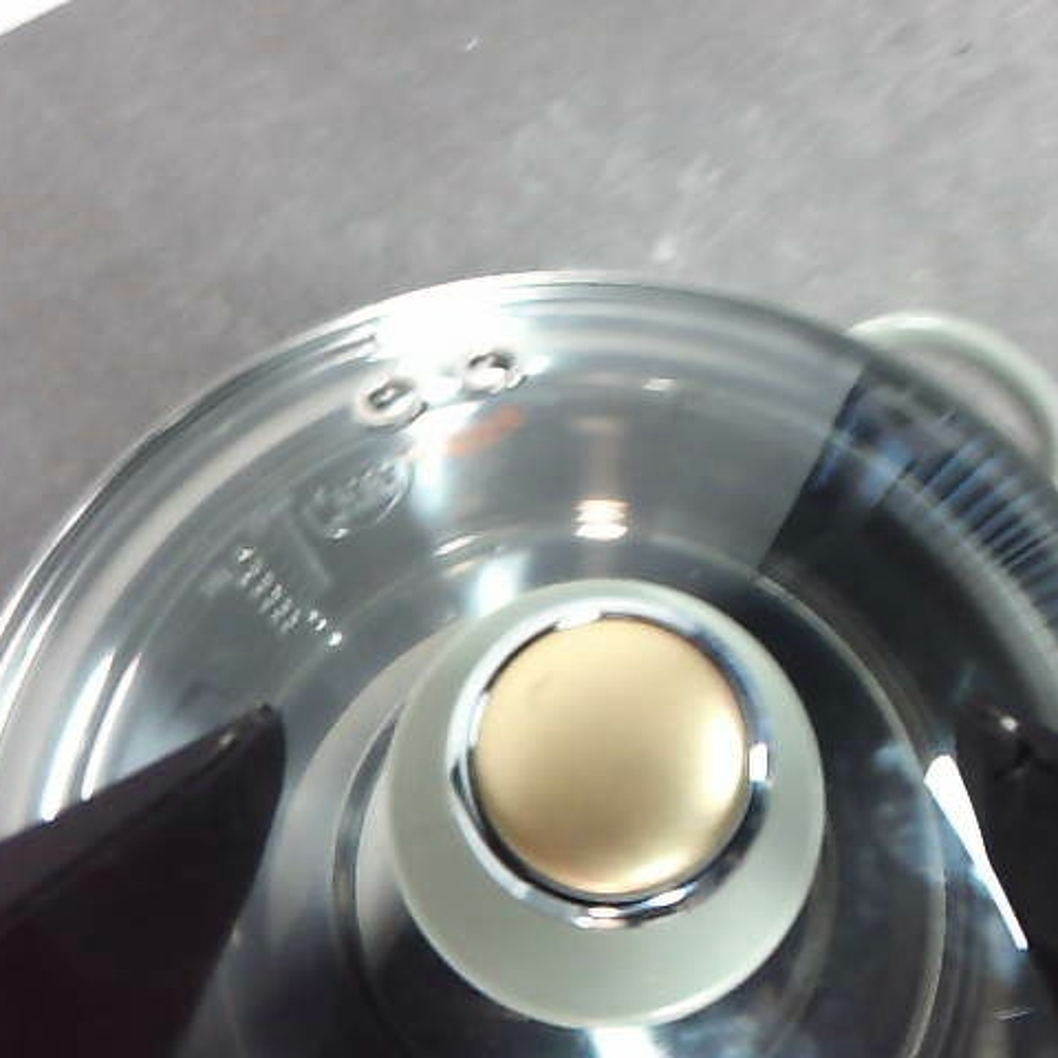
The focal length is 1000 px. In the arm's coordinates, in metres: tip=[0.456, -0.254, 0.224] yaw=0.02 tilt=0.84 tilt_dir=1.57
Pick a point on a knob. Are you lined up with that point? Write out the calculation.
Knob: pixel (607, 761)
Spot straight below the gripper: (621, 747)
Offset right in the picture ≈ -0.002 m
Offset up in the picture ≈ -0.002 m
Picture right, in the arm's axes = (cos(yaw), sin(yaw)) = (cos(0.02), sin(0.02)) = (1.000, 0.020)
Picture up, in the arm's axes = (-sin(yaw), cos(yaw)) = (-0.020, 1.000)
Move = offset right · picture right + offset up · picture up = -0.002 · (1.000, 0.020) + (-0.002) · (-0.020, 1.000) = (-0.002, -0.002) m
New position = tip + move = (0.456, -0.254) + (-0.002, -0.002) = (0.454, -0.256) m
Length of the move = √((-0.002)² + (-0.002)²) = 0.003 m
Lined up (within 0.02 m)? 0.003 < 0.02, so yes
